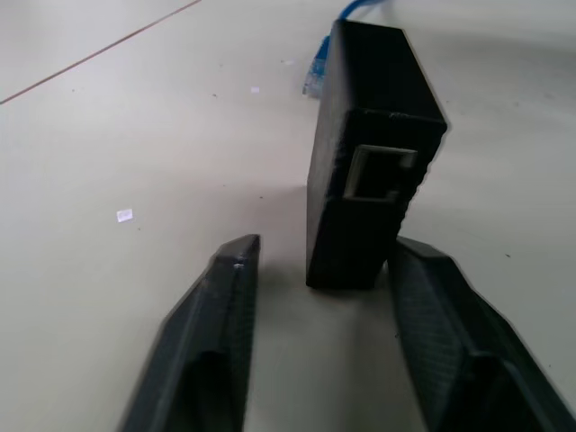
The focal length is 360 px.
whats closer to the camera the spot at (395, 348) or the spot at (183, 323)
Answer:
the spot at (183, 323)
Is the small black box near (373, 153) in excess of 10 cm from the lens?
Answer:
no
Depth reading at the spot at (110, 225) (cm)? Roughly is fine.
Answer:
11 cm
